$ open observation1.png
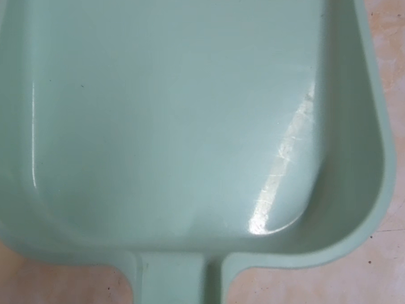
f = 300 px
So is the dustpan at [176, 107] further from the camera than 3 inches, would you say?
Yes.
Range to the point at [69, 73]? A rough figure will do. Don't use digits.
Five inches.
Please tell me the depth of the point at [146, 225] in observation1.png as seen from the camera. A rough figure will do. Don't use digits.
Five inches.
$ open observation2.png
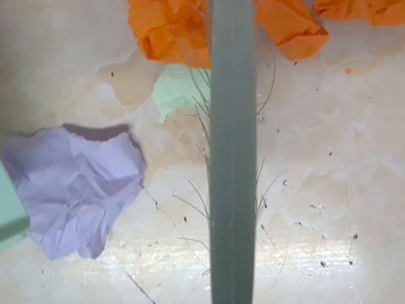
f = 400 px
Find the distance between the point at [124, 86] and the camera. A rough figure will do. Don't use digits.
Ten inches.
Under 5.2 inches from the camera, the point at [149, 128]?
No.
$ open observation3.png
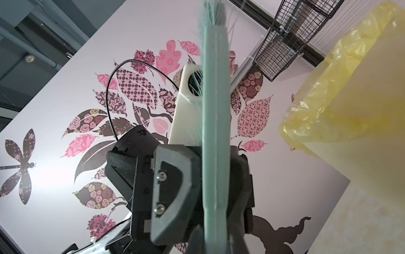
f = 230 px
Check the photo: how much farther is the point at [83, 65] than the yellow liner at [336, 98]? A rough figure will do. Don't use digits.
Twenty-one inches.
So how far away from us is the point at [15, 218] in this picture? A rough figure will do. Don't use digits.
Thirty inches.
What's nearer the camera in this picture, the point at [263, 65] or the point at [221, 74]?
The point at [221, 74].
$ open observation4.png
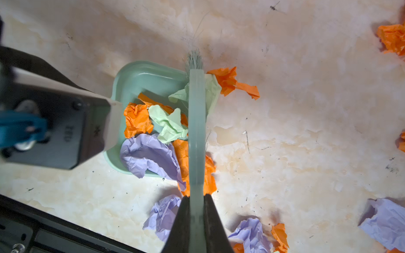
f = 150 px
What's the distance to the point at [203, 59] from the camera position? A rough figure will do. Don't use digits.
Nine inches.
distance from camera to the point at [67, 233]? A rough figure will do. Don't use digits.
Nine inches.
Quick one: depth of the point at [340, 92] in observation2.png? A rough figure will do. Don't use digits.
Nine inches.
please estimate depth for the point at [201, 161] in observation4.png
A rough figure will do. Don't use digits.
Three inches.
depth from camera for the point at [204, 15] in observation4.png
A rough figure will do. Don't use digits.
Eight inches.
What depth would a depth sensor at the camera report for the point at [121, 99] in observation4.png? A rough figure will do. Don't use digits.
Eight inches.
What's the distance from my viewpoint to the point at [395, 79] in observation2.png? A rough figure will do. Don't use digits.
Nine inches.
